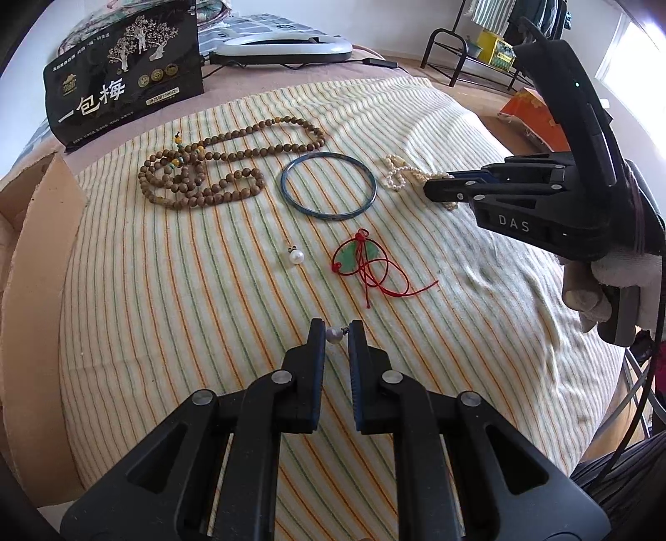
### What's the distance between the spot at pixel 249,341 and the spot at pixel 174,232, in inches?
4 in

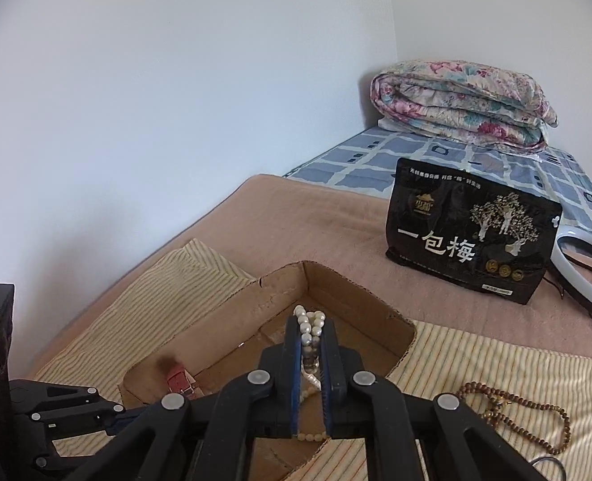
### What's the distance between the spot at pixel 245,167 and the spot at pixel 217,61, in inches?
11 in

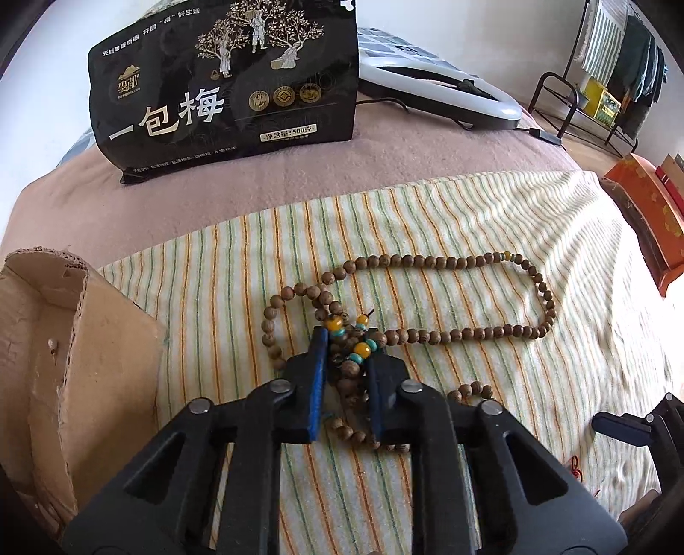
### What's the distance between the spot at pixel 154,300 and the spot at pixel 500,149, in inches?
13 in

